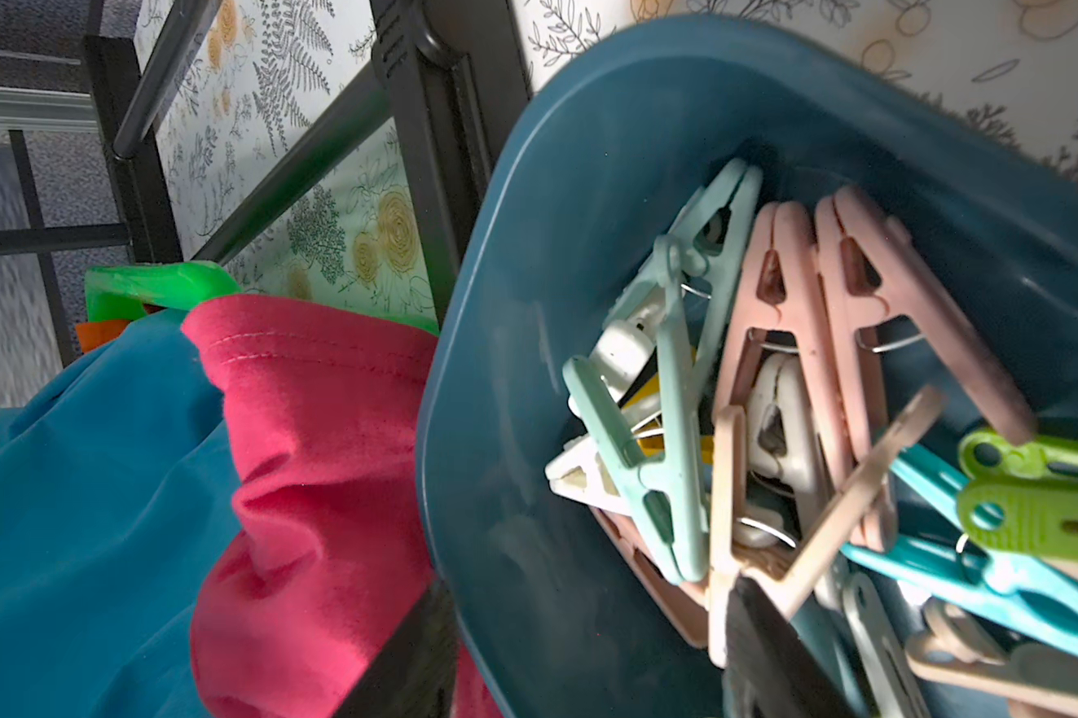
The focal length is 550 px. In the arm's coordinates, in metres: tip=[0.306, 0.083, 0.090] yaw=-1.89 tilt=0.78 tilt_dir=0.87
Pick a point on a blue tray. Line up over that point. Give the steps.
Blue tray: at (642, 84)
Going straight down, the gripper lands at: (726, 497)
Gap right in the picture ≈ -0.007 m
Gap up in the picture ≈ 0.084 m
Picture right, in the arm's axes = (cos(yaw), sin(yaw)) = (cos(-1.89), sin(-1.89)) = (-0.314, -0.949)
Picture up, in the arm's axes = (-sin(yaw), cos(yaw)) = (0.949, -0.314)
Move = gap right · picture right + gap up · picture up = -0.007 · (-0.314, -0.949) + 0.084 · (0.949, -0.314) = (0.082, -0.020) m
New position = tip + move = (0.306, 0.083) + (0.082, -0.020) = (0.388, 0.063) m
Distance to move = √(0.082² + (-0.020)²) = 0.084 m
Lined up to begin with (within 0.02 m)? 0.084 ≥ 0.02, so no
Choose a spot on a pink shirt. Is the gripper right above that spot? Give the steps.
Pink shirt: at (321, 481)
Going straight down, the gripper lands at: (726, 497)
Gap right in the picture ≈ -0.088 m
Gap up in the picture ≈ -0.007 m, after correcting for the viewing angle (in raw pixels, the point is above the landing spot)
Picture right, in the arm's axes = (cos(yaw), sin(yaw)) = (cos(-1.89), sin(-1.89)) = (-0.314, -0.949)
Picture up, in the arm's axes = (-sin(yaw), cos(yaw)) = (0.949, -0.314)
Move = gap right · picture right + gap up · picture up = -0.088 · (-0.314, -0.949) + (-0.007) · (0.949, -0.314) = (0.021, 0.086) m
New position = tip + move = (0.306, 0.083) + (0.021, 0.086) = (0.327, 0.169) m
Distance to move = √(0.021² + 0.086²) = 0.089 m
Lined up (within 0.02 m)? 0.089 ≥ 0.02, so no
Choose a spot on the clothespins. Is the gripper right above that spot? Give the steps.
Clothespins: at (769, 348)
Going straight down, the gripper lands at: (726, 497)
Gap right in the picture ≈ 0.001 m
Gap up in the picture ≈ 0.032 m
Picture right, in the arm's axes = (cos(yaw), sin(yaw)) = (cos(-1.89), sin(-1.89)) = (-0.314, -0.949)
Picture up, in the arm's axes = (-sin(yaw), cos(yaw)) = (0.949, -0.314)
Move = gap right · picture right + gap up · picture up = 0.001 · (-0.314, -0.949) + 0.032 · (0.949, -0.314) = (0.030, -0.011) m
New position = tip + move = (0.306, 0.083) + (0.030, -0.011) = (0.336, 0.072) m
Distance to move = √(0.030² + (-0.011)²) = 0.032 m
Lined up (within 0.02 m)? 0.032 ≥ 0.02, so no
